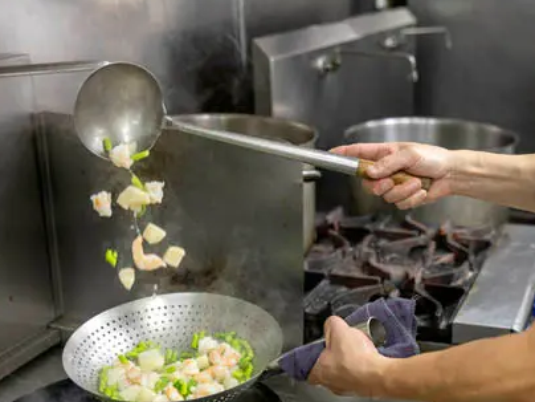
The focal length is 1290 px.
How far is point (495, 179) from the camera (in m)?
1.65
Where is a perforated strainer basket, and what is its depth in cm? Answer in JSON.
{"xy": [168, 335], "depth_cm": 165.8}
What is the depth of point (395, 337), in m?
1.46
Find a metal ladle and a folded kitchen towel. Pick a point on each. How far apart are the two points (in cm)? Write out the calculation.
Metal ladle: at (145, 121), depth: about 165.1 cm
Folded kitchen towel: at (378, 311), depth: about 146.1 cm
Gap across the image: about 37.9 cm
Depth gap = 165.1 - 146.1 = 19.0 cm
Straight-line distance = sqrt(gap across the image^2 + depth gap^2) = sqrt(37.9^2 + 19.0^2) = 42.4 cm
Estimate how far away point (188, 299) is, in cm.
167.8
